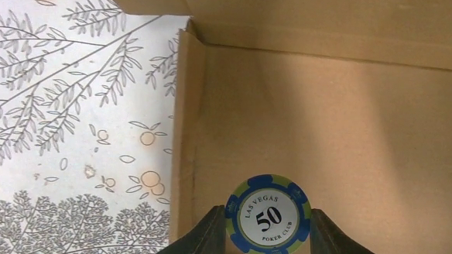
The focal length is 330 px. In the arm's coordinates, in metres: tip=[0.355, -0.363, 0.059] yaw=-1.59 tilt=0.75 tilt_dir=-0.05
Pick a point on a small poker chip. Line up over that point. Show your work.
Small poker chip: pixel (268, 204)
Going straight down, the gripper lands at: (270, 215)
Offset right in the picture ≈ -0.001 m
Offset up in the picture ≈ 0.005 m
Picture right, in the arm's axes = (cos(yaw), sin(yaw)) = (cos(-1.59), sin(-1.59)) = (-0.019, -1.000)
Picture up, in the arm's axes = (-sin(yaw), cos(yaw)) = (1.000, -0.019)
Move = offset right * picture right + offset up * picture up = -0.001 * (-0.019, -1.000) + 0.005 * (1.000, -0.019) = (0.005, 0.001) m
Target = tip + move = (0.355, -0.363) + (0.005, 0.001) = (0.360, -0.362) m
Distance to move = sqrt(0.005^2 + 0.001^2) = 0.005 m
Already lined up (within 0.02 m)? 0.005 < 0.02, so yes
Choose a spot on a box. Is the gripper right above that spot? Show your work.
Box: pixel (391, 92)
Going straight down, the gripper lands at: (270, 215)
Offset right in the picture ≈ 0.070 m
Offset up in the picture ≈ 0.060 m
Picture right, in the arm's axes = (cos(yaw), sin(yaw)) = (cos(-1.59), sin(-1.59)) = (-0.019, -1.000)
Picture up, in the arm's axes = (-sin(yaw), cos(yaw)) = (1.000, -0.019)
Move = offset right * picture right + offset up * picture up = 0.070 * (-0.019, -1.000) + 0.060 * (1.000, -0.019) = (0.059, -0.071) m
Target = tip + move = (0.355, -0.363) + (0.059, -0.071) = (0.414, -0.434) m
Distance to move = sqrt(0.059^2 + (-0.071)^2) = 0.092 m
Lined up (within 0.02 m)? 0.092 >= 0.02, so no
